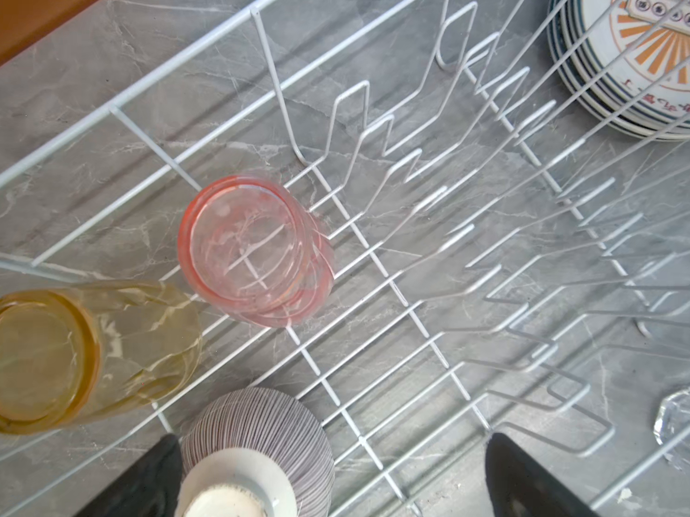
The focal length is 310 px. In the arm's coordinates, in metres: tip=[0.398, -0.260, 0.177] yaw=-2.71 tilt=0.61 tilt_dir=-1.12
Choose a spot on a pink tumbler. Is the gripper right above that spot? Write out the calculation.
Pink tumbler: at (254, 247)
Spot straight below the gripper: (335, 371)
Error right in the picture ≈ -0.037 m
Error up in the picture ≈ 0.070 m
Picture right, in the arm's axes = (cos(yaw), sin(yaw)) = (cos(-2.71), sin(-2.71)) = (-0.908, -0.418)
Picture up, in the arm's axes = (-sin(yaw), cos(yaw)) = (0.418, -0.908)
Move = error right × picture right + error up × picture up = -0.037 × (-0.908, -0.418) + 0.070 × (0.418, -0.908) = (0.063, -0.048) m
New position = tip + move = (0.398, -0.260) + (0.063, -0.048) = (0.461, -0.308) m
Distance to move = √(0.063² + (-0.048)²) = 0.079 m
Lined up (within 0.02 m)? 0.079 ≥ 0.02, so no
